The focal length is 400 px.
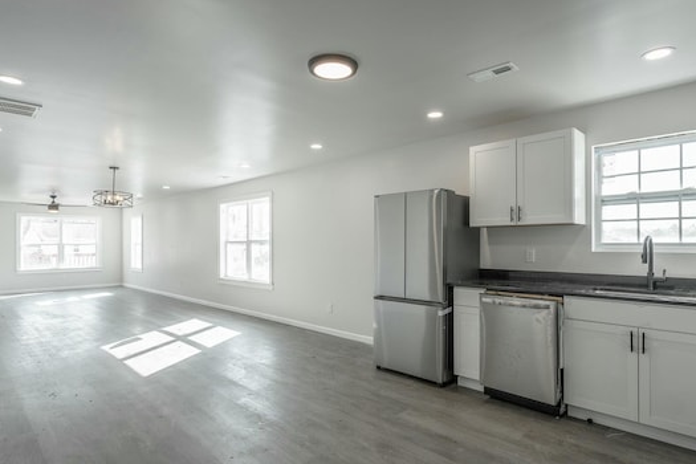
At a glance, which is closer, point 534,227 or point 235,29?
point 235,29

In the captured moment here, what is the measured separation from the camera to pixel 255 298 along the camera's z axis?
7221mm

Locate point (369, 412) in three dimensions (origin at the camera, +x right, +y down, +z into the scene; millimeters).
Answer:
(173, 1448, 3154)

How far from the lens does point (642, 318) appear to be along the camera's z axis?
8.76 ft

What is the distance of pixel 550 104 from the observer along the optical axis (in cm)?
342

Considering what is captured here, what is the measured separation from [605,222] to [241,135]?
369cm

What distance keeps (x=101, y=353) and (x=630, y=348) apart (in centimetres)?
549

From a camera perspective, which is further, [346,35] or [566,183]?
[566,183]

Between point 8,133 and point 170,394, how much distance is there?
3236mm

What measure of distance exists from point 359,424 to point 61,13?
10.3 ft

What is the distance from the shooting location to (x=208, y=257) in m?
8.49

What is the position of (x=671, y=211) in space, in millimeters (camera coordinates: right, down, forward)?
(2617, -165, 3133)

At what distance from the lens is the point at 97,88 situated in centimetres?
312

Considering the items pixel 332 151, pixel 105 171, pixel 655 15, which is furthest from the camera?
pixel 105 171

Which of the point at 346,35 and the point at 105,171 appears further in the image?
the point at 105,171

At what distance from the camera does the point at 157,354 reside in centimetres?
486

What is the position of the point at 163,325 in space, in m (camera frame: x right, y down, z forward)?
(-2.95, 1.51, 6.47)

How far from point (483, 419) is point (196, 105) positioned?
3481mm

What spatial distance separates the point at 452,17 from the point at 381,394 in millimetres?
2982

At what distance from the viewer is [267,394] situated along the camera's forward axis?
3.56 metres

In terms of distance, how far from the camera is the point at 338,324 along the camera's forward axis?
563 centimetres

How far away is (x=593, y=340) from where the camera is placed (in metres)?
2.89

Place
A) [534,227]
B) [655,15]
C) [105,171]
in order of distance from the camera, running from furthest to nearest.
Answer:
1. [105,171]
2. [534,227]
3. [655,15]
